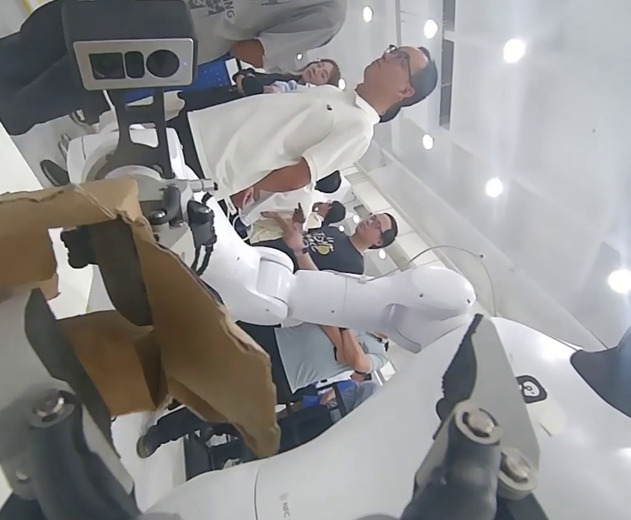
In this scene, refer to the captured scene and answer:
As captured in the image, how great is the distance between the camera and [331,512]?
1.335ft

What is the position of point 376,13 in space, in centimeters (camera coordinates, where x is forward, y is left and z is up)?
(485.1, -72.5, 295.0)

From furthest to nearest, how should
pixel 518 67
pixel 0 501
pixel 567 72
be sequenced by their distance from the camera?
1. pixel 518 67
2. pixel 567 72
3. pixel 0 501

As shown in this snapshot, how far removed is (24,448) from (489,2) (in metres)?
4.243

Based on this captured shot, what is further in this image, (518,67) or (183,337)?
(518,67)

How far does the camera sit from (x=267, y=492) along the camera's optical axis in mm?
451

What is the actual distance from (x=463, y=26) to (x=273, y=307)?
13.516 feet

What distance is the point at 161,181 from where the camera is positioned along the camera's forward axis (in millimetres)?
243

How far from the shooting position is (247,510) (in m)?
0.439

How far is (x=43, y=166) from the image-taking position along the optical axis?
1.705 metres

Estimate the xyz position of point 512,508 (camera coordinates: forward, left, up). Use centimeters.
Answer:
(7.3, -3.9, -4.9)

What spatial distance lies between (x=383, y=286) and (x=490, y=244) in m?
4.147

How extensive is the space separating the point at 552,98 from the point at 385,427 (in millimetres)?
3572

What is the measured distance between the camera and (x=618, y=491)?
330mm

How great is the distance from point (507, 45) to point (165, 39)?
12.944 feet

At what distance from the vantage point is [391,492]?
389 mm

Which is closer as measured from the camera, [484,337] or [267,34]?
[484,337]

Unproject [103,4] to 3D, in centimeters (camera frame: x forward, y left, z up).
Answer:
(19.2, 10.9, 13.4)

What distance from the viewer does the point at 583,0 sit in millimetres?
2733

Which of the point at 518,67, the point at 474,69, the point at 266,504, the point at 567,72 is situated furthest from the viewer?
the point at 474,69

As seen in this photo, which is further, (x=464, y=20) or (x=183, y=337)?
(x=464, y=20)

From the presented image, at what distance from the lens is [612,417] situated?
1.240 feet

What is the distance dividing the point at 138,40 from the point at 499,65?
4045 millimetres
